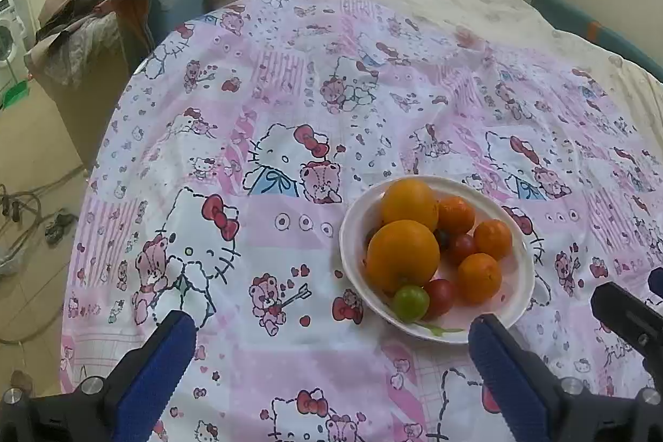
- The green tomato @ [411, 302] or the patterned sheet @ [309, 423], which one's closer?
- The patterned sheet.
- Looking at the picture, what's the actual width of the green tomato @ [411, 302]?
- That'd be about 2.9 centimeters.
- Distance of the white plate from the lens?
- Depth: 27.5 centimeters.
